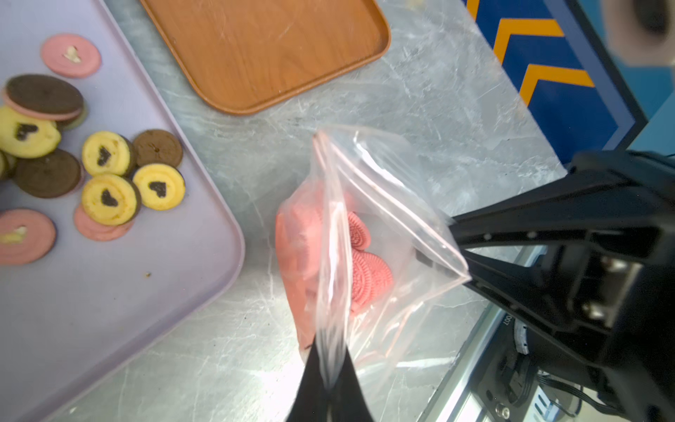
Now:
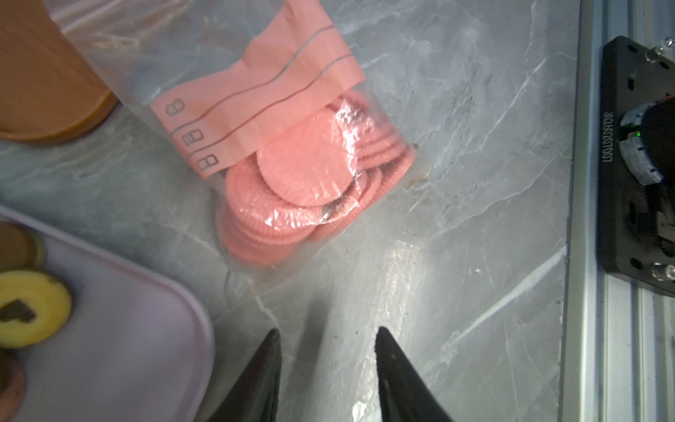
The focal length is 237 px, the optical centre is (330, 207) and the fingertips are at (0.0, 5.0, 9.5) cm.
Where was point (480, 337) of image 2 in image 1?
[379, 374]
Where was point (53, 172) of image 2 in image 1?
[205, 123]
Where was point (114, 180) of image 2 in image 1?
[233, 148]
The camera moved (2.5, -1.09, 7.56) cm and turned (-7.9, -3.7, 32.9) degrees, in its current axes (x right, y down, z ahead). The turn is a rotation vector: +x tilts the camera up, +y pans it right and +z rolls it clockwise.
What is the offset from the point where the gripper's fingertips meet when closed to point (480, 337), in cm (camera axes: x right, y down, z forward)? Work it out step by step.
In image 1: (379, 374)
Lens distortion: small
With the camera's turn undone = (379, 374) rotated by (7.9, 3.7, -32.9) degrees = (461, 281)
Shift in y = 281 − 337 = -56 px
Pixels from centre = 281 − 207 = 74 px
Depth = (focal length × move down − pixels from centre × move ahead) / shift = (237 × (-1.09) − 74 × 7.56) / (-56) = (-258.33 − 559.44) / (-56) = -817.77 / (-56) = 14.6 cm
Right of the camera ≈ 9.3 cm
Down from the camera ≈ 7.5 cm
Offset = (right, down, depth) − fingertips = (9.3, 7.5, 14.6) − (0.0, 5.0, 9.5) = (9.3, 2.5, 5.1) cm
If I closed now, would that point be between the fingertips? no
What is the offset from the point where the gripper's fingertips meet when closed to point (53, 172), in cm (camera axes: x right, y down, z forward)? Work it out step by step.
In image 1: (205, 123)
Lens distortion: small
With the camera's turn undone = (205, 123) rotated by (7.9, 3.7, -32.9) degrees = (185, 169)
Shift in x = 185 − 53 = 132 px
Pixels from centre = 185 − 330 = -145 px
Depth = (focal length × move right − pixels from centre × move ahead) / shift = (237 × 2.5 − (-145) × 7.56) / 132 = (592.5 − (-1096.2)) / 132 = 1688.7 / 132 = 12.8 cm
Right of the camera = (x − centre x) × depth / focal length = (53 − 330) × 12.8 / 237 = -15.0 cm
Down from the camera = (y − centre y) × depth / focal length = (172 − 207) × 12.8 / 237 = -1.9 cm
Offset = (right, down, depth) − fingertips = (-15.0, -1.9, 12.8) − (0.0, 5.0, 9.5) = (-15.0, -6.9, 3.3) cm
If I closed now, would that point be between the fingertips? no
